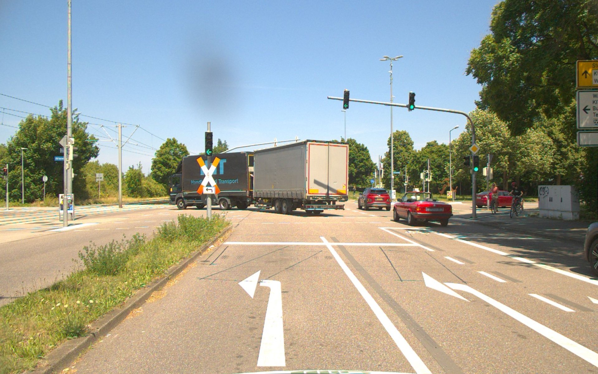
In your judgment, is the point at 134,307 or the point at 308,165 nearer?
the point at 134,307

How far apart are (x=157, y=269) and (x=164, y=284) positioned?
0.61 metres

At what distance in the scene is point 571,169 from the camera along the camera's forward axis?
69.5ft

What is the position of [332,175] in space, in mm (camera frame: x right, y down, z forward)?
(1500, -437, 26157)

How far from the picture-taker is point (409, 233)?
1682 cm

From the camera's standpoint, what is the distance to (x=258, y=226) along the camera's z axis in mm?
18948

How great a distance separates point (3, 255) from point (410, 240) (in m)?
10.5

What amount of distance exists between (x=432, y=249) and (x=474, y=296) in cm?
555

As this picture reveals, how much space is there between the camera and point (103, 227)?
19890 millimetres

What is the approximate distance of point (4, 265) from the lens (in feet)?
33.2

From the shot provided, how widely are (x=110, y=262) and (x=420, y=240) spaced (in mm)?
9392

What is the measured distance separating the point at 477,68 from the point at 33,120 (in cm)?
4560

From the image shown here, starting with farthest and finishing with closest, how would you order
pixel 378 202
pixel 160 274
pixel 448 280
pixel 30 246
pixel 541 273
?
pixel 378 202 → pixel 30 246 → pixel 541 273 → pixel 448 280 → pixel 160 274

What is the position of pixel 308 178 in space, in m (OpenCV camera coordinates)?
(0.24, -0.26, 25.51)

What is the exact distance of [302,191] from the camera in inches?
1021

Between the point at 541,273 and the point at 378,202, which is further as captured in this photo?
the point at 378,202

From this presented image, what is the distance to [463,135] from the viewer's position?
208 feet

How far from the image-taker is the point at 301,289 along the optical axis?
24.6 ft

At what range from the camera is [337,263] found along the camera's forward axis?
10146 millimetres

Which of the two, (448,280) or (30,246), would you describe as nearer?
(448,280)

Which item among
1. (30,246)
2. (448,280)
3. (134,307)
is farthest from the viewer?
(30,246)

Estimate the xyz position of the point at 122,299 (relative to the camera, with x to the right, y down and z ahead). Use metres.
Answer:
(-2.21, 1.34, 6.14)

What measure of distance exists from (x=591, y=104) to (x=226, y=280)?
1449cm
